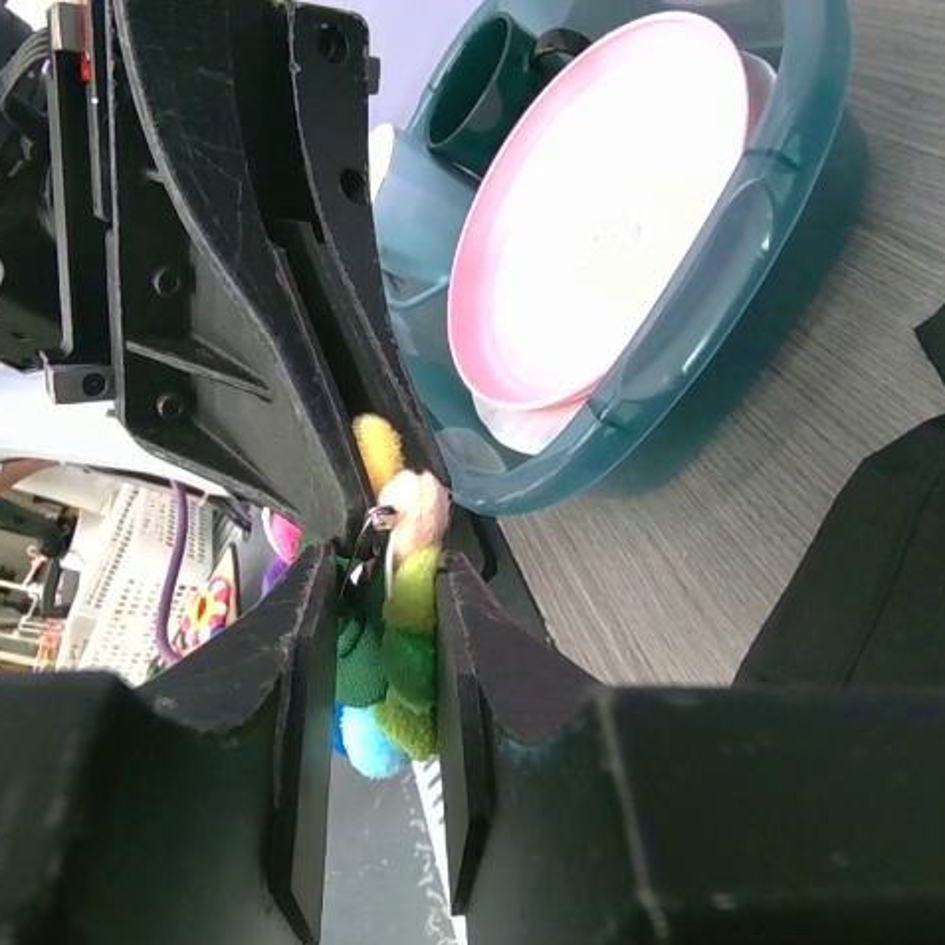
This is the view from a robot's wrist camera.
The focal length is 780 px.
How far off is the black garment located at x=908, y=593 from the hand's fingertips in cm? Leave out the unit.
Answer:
18.9
